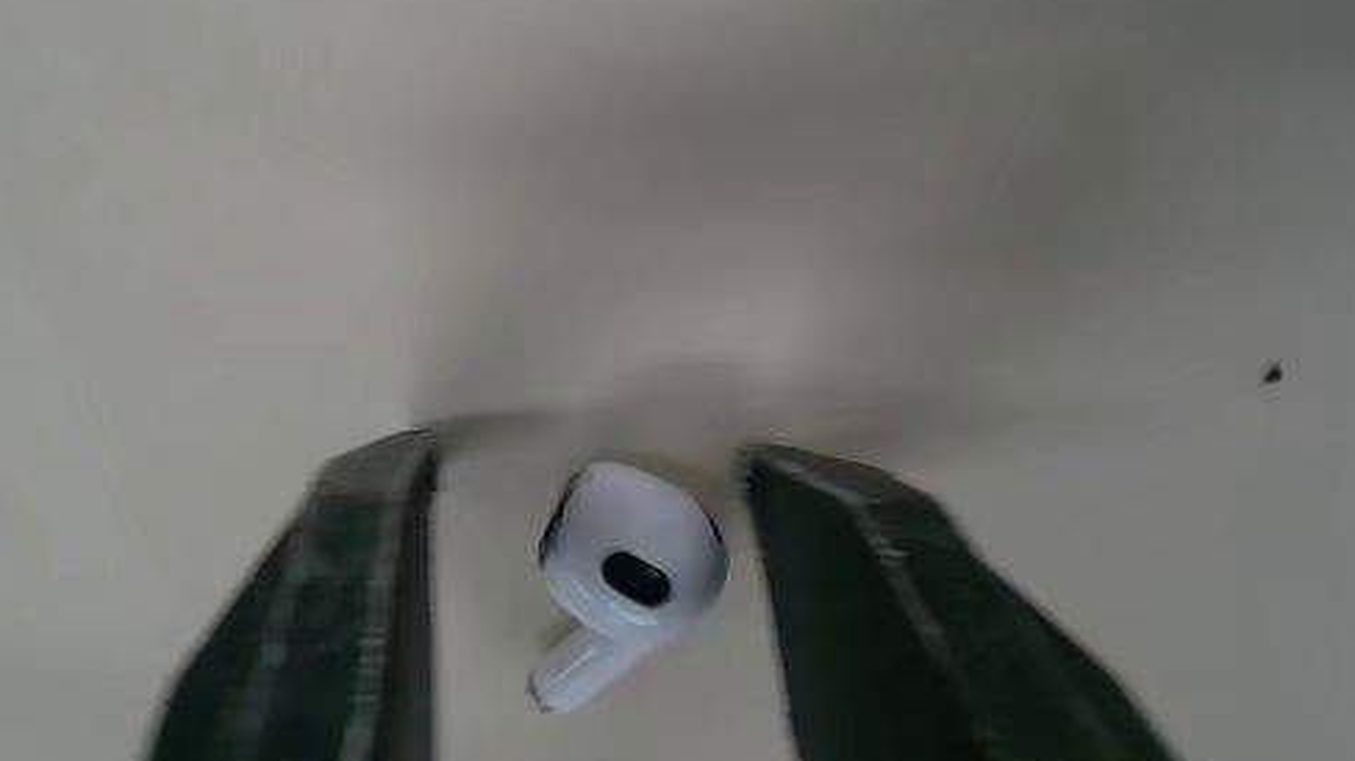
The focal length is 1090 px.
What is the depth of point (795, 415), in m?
0.104
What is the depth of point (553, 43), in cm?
9.3
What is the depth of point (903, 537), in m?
0.077
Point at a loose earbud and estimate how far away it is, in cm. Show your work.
Pixel: (626, 576)
Edge pixels: (548, 585), (717, 595)
Apparent span = √((717 - 548)² + (595 - 585)²) = 169 px
Actual span ≈ 1.6 cm
Depth = focal length · actual span / apparent span = 1090 · 1.6 / 169 = 10.3 cm
